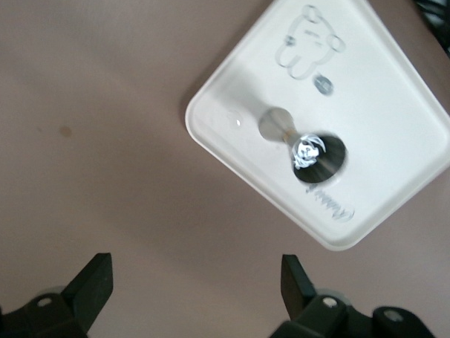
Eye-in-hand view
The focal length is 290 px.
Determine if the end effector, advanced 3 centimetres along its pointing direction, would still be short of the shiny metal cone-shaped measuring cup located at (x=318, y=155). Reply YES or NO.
YES

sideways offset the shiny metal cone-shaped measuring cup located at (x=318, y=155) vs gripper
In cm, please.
right: 9.4

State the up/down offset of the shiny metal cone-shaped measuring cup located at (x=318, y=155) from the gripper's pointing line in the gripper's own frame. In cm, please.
up: 6.2

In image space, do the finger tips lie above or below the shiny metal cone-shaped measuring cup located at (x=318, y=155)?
below

